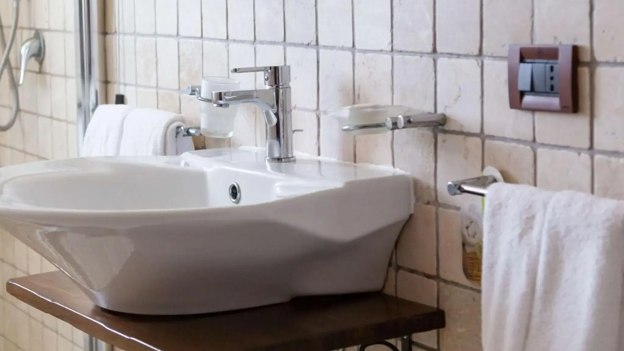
The actual length of the chrome soap dish holder located at <384, 119> is close to 0.5 feet.
For the electrical switch plate located at <543, 78>, the width is 0.3 feet.
The estimated distance from the electrical switch plate located at <543, 78> to the folded white towel located at <153, 134> is 2.7 feet.
The chrome soap dish holder located at <384, 119> is at a depth of 7.1 feet.
The electrical switch plate located at <543, 78> appears at a camera distance of 6.6 feet.
